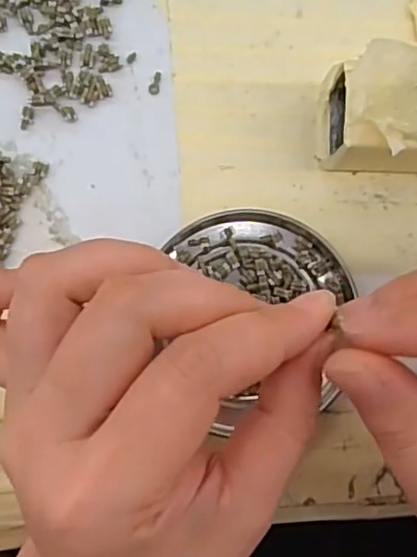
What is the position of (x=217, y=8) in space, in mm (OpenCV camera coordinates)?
(4, -103, 242)

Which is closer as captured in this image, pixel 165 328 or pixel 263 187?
pixel 165 328

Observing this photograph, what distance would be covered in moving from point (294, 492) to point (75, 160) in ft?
0.480

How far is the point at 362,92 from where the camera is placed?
7.93 inches

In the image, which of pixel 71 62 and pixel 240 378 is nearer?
pixel 240 378

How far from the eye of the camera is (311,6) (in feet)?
0.799

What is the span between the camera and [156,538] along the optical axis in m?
0.150

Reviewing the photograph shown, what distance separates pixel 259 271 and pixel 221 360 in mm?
89

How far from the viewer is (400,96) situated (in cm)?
20.9

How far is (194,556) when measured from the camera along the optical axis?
0.164 meters

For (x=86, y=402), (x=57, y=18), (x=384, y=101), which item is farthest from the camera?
(x=57, y=18)

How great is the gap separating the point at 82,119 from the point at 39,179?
0.028 m

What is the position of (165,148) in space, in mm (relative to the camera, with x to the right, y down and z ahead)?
(-16, -48, 237)

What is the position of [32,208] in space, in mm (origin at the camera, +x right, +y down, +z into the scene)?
(-64, -25, 233)

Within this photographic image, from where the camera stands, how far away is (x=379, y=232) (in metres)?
0.238

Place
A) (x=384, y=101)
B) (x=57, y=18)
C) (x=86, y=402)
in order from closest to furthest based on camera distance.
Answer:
1. (x=86, y=402)
2. (x=384, y=101)
3. (x=57, y=18)

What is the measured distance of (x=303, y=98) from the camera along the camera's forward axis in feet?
0.790

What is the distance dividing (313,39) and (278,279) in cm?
9.4

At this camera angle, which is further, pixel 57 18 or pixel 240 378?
pixel 57 18

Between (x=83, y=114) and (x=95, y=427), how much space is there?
0.434 feet

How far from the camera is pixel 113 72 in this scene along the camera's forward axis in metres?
0.237

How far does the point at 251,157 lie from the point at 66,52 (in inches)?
3.10

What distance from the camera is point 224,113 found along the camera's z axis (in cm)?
23.9
